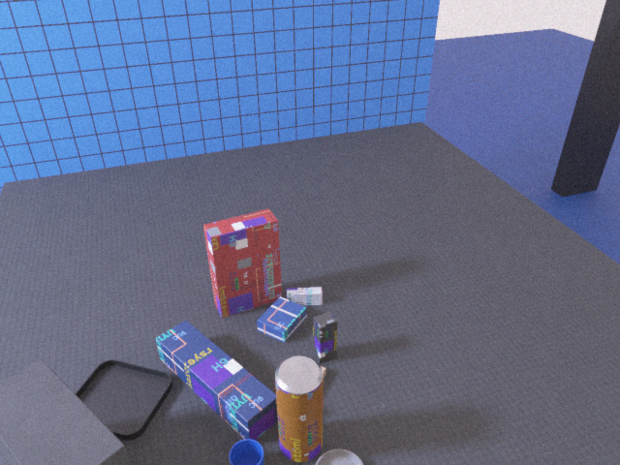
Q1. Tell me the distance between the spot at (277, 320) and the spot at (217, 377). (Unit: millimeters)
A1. 149

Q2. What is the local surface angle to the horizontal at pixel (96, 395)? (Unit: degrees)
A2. 0

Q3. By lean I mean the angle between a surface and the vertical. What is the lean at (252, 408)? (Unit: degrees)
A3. 90

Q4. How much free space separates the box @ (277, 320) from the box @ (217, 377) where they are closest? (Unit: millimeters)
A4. 86

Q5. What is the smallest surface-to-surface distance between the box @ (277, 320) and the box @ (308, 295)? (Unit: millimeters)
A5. 6

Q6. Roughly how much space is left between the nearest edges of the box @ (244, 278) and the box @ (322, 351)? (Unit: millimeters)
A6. 133

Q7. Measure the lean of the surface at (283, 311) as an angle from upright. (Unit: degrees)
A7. 90

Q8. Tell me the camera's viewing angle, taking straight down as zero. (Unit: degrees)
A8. 56

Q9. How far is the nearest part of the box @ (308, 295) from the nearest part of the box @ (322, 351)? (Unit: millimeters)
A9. 97

